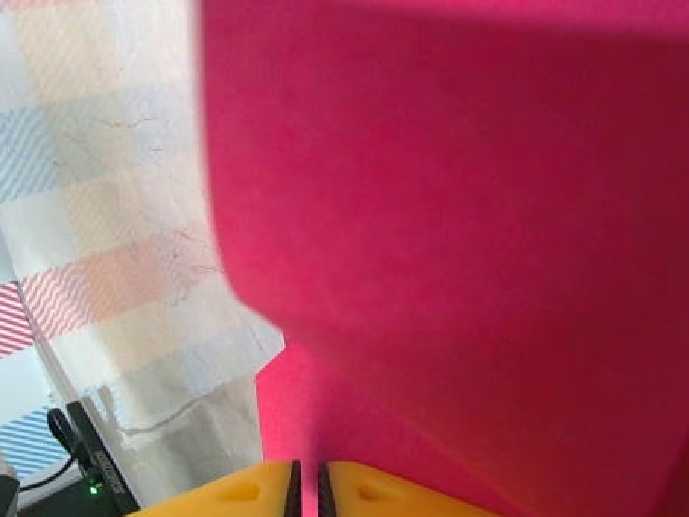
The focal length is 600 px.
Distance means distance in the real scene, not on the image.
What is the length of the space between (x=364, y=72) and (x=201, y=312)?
3.56 inches

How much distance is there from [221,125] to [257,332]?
0.042 metres

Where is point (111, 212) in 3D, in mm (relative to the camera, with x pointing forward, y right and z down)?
(177, -71, -14)

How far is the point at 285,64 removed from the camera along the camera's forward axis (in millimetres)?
75

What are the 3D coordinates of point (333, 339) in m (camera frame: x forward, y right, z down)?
(0.086, -0.002, 0.012)

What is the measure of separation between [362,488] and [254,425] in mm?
62

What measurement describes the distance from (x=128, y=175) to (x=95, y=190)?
0.140 feet

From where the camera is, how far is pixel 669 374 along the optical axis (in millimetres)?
49

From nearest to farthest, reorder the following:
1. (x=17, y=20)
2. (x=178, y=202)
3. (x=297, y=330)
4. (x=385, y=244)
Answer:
(x=385, y=244) → (x=297, y=330) → (x=178, y=202) → (x=17, y=20)

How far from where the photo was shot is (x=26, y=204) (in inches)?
13.07

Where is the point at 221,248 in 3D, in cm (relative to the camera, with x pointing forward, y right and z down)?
(10.8, -2.2, -0.2)

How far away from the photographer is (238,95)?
86mm

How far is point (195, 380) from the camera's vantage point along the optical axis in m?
0.164

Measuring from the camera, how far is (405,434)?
3.19 inches

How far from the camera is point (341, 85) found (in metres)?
0.068

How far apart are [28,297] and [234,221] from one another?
1.676 ft

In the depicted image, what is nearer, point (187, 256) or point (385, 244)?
point (385, 244)

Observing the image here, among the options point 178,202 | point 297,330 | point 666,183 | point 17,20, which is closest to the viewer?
point 666,183

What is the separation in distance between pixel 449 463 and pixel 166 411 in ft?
0.515

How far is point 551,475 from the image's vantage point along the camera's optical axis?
0.204 ft

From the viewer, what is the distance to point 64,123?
0.189 m

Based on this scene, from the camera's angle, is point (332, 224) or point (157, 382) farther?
point (157, 382)

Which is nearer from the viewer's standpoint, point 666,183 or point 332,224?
point 666,183
